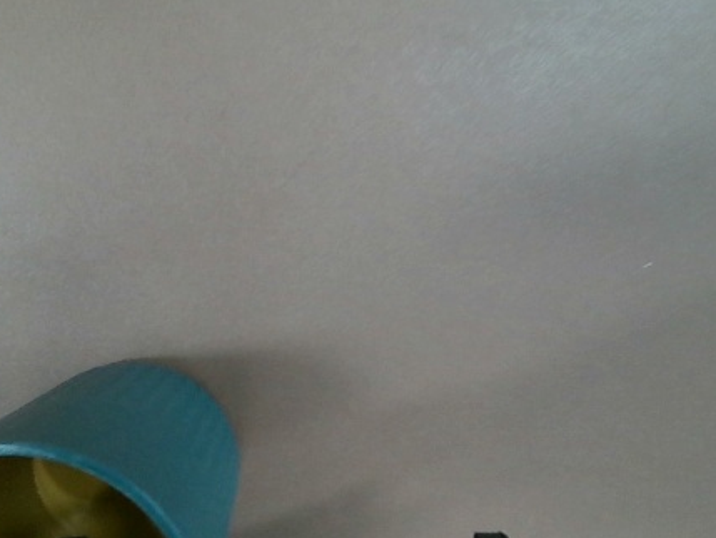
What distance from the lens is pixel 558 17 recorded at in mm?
225

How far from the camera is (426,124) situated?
223mm

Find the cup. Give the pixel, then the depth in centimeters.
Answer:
(147, 450), 14.8 centimeters

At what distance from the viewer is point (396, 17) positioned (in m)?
0.22

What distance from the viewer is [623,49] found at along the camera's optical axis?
22.7 centimetres

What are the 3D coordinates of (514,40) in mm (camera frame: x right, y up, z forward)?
(52, 76, 224)

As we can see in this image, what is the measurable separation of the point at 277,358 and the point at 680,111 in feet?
0.53

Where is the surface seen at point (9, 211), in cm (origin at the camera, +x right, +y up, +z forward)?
(-11.8, 2.0, 21.4)

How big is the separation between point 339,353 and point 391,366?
0.062 ft

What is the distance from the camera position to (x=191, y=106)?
21.7cm

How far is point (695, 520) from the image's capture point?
0.787ft

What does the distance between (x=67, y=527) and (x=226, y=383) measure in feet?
0.25

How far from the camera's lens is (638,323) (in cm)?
23.4

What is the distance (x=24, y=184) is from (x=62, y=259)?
0.092 ft

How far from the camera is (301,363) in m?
0.23
